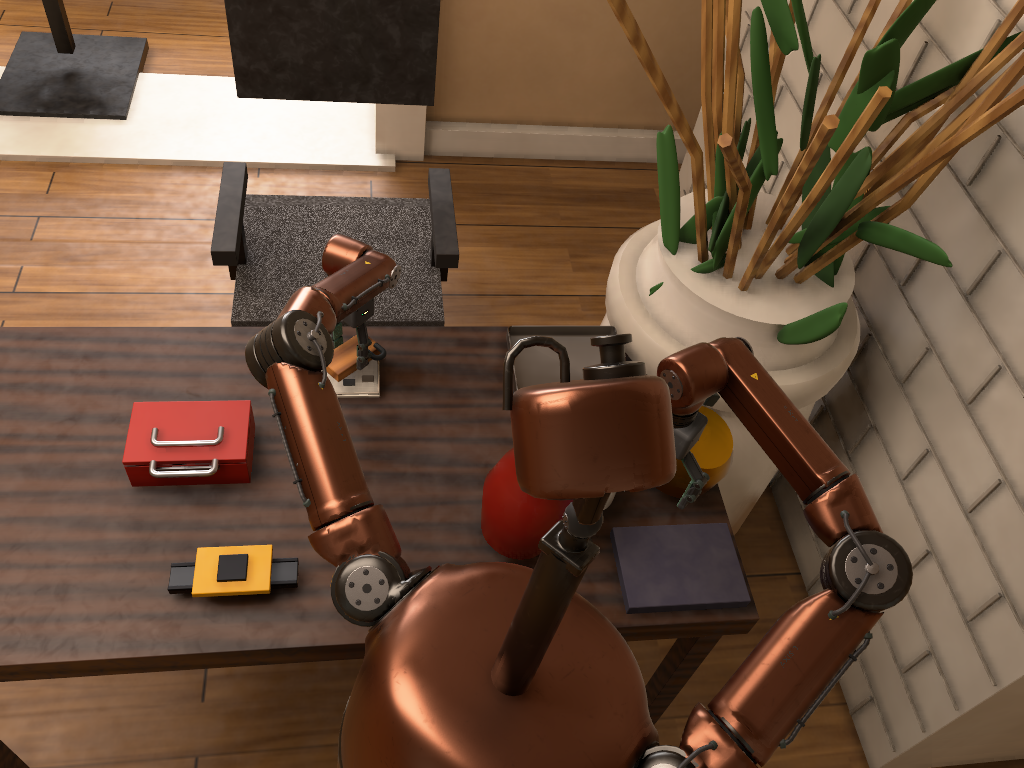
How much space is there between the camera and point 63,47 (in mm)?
3581

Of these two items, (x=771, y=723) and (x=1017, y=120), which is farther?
(x=1017, y=120)

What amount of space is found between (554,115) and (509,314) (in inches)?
41.12

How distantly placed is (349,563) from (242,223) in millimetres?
1366

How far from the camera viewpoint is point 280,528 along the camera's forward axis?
5.383 feet

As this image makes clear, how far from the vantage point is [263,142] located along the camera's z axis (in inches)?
139.30

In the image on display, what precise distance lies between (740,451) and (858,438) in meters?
0.398

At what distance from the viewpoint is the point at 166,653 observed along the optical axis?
1.467 metres

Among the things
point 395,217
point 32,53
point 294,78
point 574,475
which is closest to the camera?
point 574,475

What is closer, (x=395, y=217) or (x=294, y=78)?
(x=294, y=78)

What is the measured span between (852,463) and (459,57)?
7.097 feet

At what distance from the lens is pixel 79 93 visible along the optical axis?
356.0cm

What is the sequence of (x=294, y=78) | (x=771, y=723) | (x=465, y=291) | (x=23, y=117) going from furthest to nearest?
(x=23, y=117) → (x=465, y=291) → (x=294, y=78) → (x=771, y=723)

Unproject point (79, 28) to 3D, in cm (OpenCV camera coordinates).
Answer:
(-197.5, -162.3, 394.4)

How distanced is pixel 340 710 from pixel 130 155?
235.2 cm

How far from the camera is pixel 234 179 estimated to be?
7.614ft

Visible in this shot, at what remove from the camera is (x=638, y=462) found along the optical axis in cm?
76.2

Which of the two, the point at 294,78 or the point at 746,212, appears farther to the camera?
the point at 294,78

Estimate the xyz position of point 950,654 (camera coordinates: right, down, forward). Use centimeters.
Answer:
(98.3, 60.6, 193.6)

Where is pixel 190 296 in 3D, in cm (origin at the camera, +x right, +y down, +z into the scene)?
(-111.6, -30.4, 299.8)

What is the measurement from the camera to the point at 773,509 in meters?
2.736

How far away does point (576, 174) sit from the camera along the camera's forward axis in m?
3.714

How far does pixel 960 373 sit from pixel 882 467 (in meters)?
0.375
